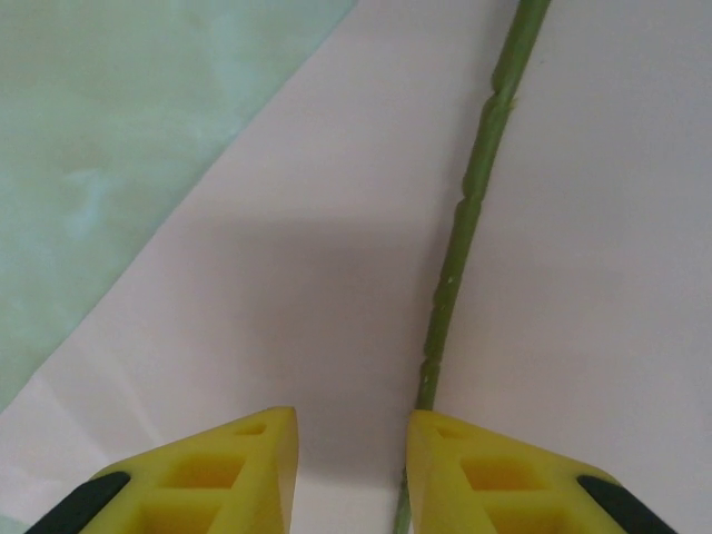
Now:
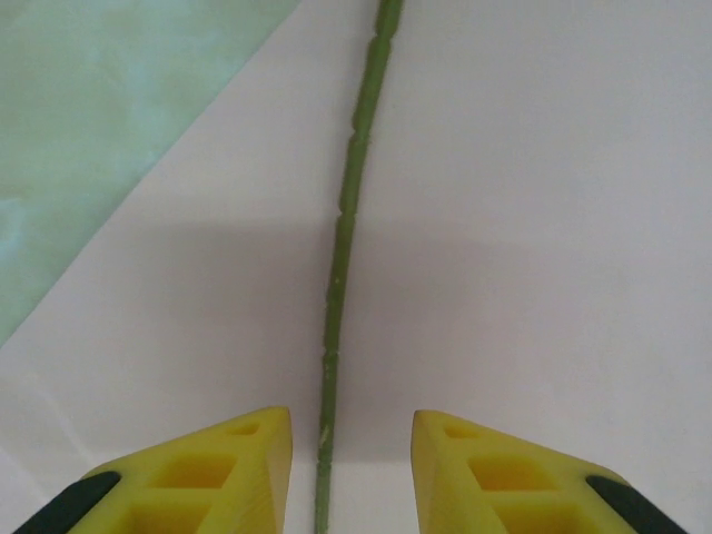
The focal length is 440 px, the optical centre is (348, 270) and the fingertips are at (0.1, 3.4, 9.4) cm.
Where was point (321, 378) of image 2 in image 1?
[417, 390]
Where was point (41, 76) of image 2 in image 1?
[124, 28]
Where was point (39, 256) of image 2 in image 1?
[116, 232]
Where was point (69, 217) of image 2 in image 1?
[148, 191]
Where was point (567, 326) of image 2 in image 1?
out of view
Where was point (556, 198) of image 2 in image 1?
out of view
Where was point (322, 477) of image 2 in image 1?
[404, 503]
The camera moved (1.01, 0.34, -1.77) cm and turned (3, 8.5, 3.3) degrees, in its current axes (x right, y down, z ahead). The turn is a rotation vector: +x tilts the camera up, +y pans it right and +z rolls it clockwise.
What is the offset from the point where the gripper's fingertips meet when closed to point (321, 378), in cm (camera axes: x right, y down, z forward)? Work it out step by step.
In image 1: (417, 390)
Lens distortion: small
With the camera's turn undone = (417, 390) rotated by (-3, -8.5, -3.3) degrees = (359, 411)
Disparity in x = 359 - 321 = 38 px
Pixels from centre = 359 - 348 = 11 px
Depth = (focal length * move right - pixels from centre * move ahead) / disparity = (440 * 1.01 - 11 * (-1.77)) / 38 = (444.4 - (-19.47)) / 38 = 463.87 / 38 = 12.2 cm
Right of the camera = (x - centre x) * depth / focal length = (321 - 348) * 12.2 / 440 = -0.7 cm
Down from the camera = (y - centre y) * depth / focal length = (378 - 270) * 12.2 / 440 = 3.0 cm
Offset = (right, down, depth) - fingertips = (-0.7, 3.0, 12.2) - (0.1, 3.4, 9.4) = (-0.8, -0.4, 2.8) cm
Is that point where the fingertips would close? no
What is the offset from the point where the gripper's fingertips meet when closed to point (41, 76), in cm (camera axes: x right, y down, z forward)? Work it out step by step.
In image 1: (124, 28)
Lens distortion: small
With the camera's turn undone = (124, 28) rotated by (-3, -8.5, -3.3) degrees = (28, 52)
Disparity in y = 52 - 76 = -24 px
Pixels from centre = 52 - 270 = -218 px
Depth = (focal length * move down - pixels from centre * move ahead) / disparity = (440 * 0.34 - (-218) * (-1.77)) / (-24) = (149.6 - 385.86) / (-24) = -236.26 / (-24) = 9.8 cm
Right of the camera ≈ -7.0 cm
Down from the camera ≈ -4.4 cm
Offset = (right, down, depth) - fingertips = (-7.0, -4.4, 9.8) - (0.1, 3.4, 9.4) = (-7.1, -7.8, 0.4) cm
Is that point where the fingertips would close? no
